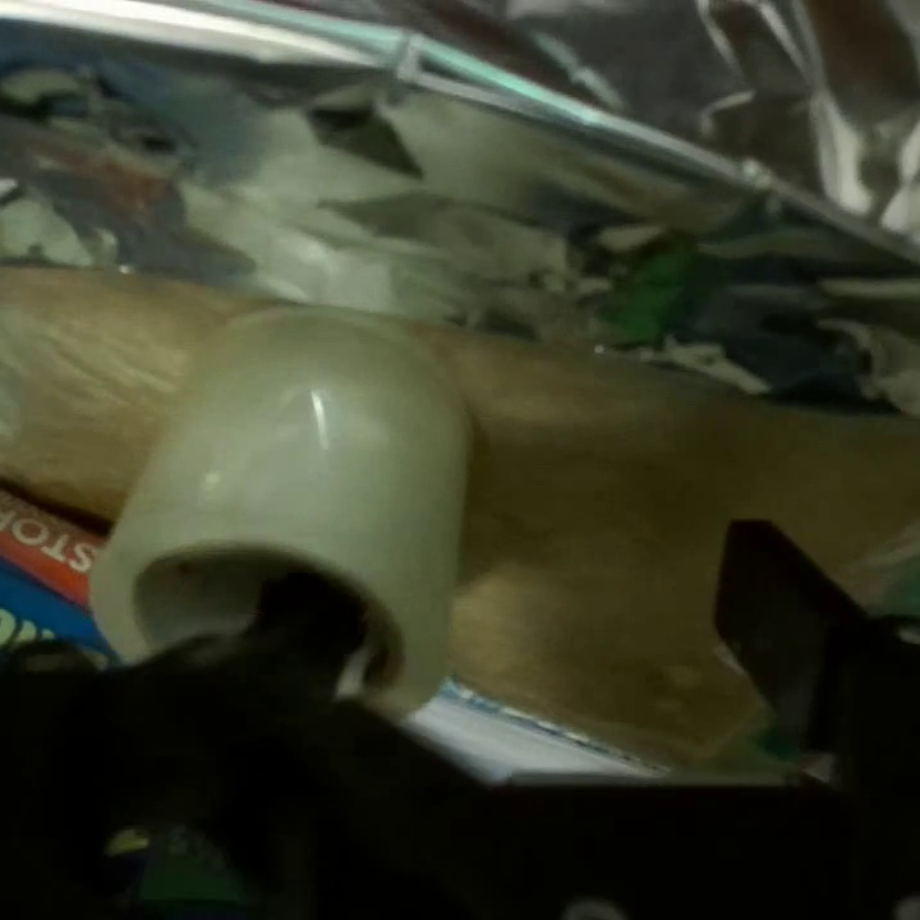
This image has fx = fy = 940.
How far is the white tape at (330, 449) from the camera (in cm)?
14.6
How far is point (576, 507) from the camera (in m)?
0.182
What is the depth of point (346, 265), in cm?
13.8
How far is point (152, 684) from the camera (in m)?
0.109
